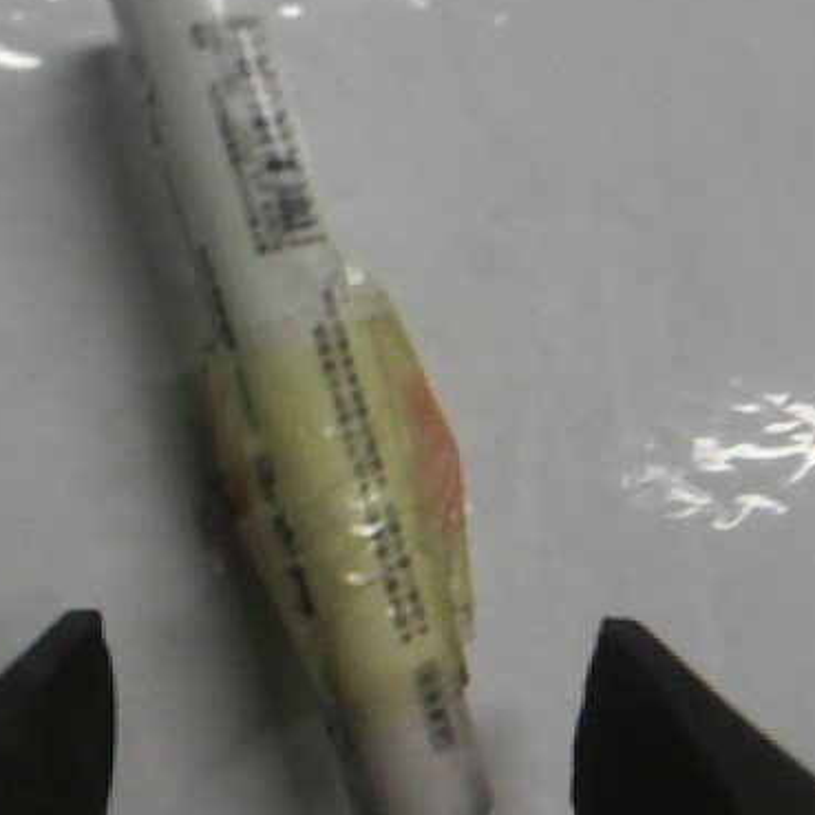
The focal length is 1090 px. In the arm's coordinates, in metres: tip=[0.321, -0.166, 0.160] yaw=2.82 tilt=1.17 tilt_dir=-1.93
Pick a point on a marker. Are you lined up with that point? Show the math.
Marker: pixel (288, 339)
Spot straight below the gripper: (350, 691)
Offset right in the image: about -0.011 m
Offset up in the image: about 0.020 m
Image right, in the arm's axes = (cos(yaw), sin(yaw)) = (cos(2.82), sin(2.82)) = (-0.949, 0.316)
Image up, in the arm's axes = (-sin(yaw), cos(yaw)) = (-0.316, -0.949)
Move = offset right * image right + offset up * image up = -0.011 * (-0.949, 0.316) + 0.020 * (-0.316, -0.949) = (0.004, -0.022) m
Target = tip + move = (0.321, -0.166) + (0.004, -0.022) = (0.325, -0.188) m
Distance to move = sqrt(0.004^2 + (-0.022)^2) = 0.022 m
Lined up (within 0.02 m)? 0.022 >= 0.02, so no
